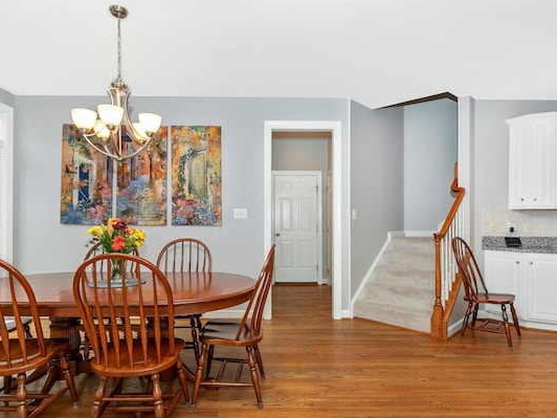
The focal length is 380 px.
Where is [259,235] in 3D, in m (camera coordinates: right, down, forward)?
(-0.22, 0.29, 4.22)

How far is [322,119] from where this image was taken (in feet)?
14.1

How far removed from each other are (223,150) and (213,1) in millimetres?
1944

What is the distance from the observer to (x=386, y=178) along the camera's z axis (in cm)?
484

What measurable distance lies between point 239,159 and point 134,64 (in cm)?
140

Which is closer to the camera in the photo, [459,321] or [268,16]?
[268,16]

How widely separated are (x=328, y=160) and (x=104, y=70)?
384 cm

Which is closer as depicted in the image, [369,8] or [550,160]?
[369,8]

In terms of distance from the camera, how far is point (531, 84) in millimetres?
3791

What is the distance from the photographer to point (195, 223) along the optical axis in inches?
164

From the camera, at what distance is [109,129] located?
2.39 m

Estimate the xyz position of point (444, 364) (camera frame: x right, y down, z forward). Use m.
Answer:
(1.24, 1.16, 2.87)

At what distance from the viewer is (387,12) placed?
8.28 feet

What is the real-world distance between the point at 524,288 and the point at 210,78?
12.1 feet

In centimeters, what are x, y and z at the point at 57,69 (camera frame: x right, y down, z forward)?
(-200, -125, 345)

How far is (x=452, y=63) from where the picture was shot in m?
3.33

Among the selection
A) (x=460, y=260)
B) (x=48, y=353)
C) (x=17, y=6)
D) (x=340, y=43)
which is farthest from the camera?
(x=460, y=260)

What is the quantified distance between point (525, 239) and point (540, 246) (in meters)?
0.17

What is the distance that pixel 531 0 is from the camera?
240 centimetres

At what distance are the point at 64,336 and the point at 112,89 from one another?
159 cm

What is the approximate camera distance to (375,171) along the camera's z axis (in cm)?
466

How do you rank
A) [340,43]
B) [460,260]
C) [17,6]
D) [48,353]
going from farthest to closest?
[460,260] > [340,43] > [17,6] > [48,353]

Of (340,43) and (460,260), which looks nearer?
(340,43)
